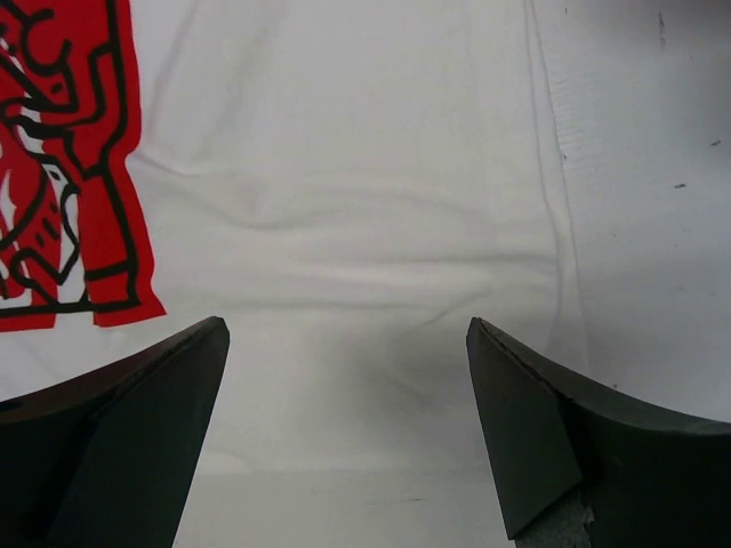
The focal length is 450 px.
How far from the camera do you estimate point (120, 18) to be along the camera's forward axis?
260mm

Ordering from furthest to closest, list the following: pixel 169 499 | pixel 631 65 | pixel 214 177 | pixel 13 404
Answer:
pixel 214 177, pixel 631 65, pixel 169 499, pixel 13 404

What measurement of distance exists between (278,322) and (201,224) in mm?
73

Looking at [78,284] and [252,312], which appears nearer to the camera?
[252,312]

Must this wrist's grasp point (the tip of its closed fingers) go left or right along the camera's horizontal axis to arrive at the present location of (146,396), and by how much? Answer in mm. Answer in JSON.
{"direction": "left", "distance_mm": 40}

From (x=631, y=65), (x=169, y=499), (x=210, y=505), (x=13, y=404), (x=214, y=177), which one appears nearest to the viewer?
(x=13, y=404)

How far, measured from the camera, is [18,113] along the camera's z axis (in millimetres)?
285

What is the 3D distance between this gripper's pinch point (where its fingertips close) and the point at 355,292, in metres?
0.095

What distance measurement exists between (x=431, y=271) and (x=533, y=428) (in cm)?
14.4

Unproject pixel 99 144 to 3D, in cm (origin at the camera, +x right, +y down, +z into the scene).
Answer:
(-16.4, -8.4, 27.3)

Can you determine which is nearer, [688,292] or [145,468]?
[145,468]

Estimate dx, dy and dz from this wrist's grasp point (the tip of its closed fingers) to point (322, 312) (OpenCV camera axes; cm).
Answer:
(-1.8, 0.1, 10.0)

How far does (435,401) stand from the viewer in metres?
0.241

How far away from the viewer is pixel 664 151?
7.89 inches

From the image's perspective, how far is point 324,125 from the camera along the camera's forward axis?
0.778 ft

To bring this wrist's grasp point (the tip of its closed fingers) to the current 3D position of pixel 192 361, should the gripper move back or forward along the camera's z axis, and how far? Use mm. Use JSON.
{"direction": "back", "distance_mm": 30}

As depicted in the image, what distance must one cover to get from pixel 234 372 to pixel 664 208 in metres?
0.242

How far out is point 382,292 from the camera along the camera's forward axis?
0.788 feet

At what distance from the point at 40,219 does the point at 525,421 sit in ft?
1.059

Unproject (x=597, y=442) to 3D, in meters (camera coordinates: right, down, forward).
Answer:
(0.036, 0.025, 0.068)

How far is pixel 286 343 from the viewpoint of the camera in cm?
25.8

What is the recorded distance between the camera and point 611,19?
0.653 ft

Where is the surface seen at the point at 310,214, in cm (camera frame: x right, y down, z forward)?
(-3.0, -3.7, 24.5)

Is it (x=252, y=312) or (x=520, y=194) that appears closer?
(x=520, y=194)

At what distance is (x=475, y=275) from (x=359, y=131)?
9.6 cm

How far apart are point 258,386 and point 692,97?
0.262 meters

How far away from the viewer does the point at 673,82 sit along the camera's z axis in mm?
196
